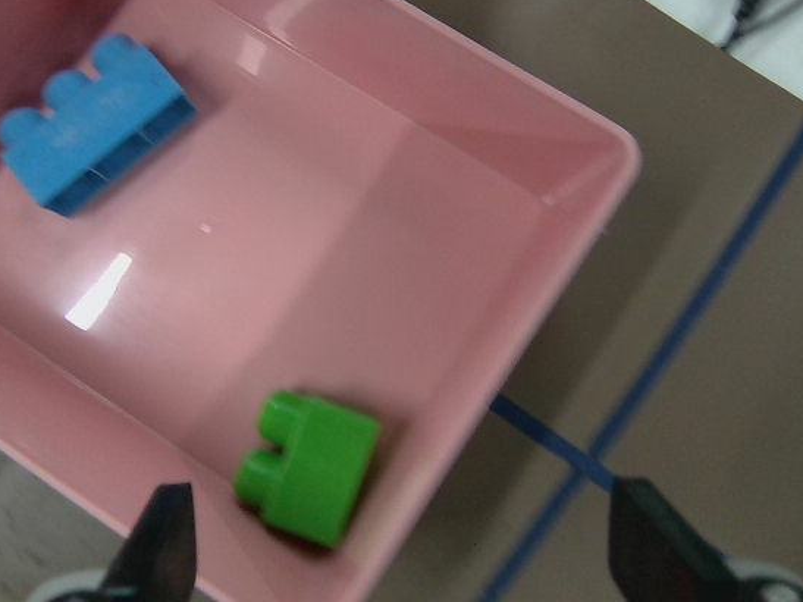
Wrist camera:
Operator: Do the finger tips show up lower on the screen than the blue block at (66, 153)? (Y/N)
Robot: Y.
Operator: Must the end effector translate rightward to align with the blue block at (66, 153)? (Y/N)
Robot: N.
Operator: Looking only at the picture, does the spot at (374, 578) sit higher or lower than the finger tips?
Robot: Lower.
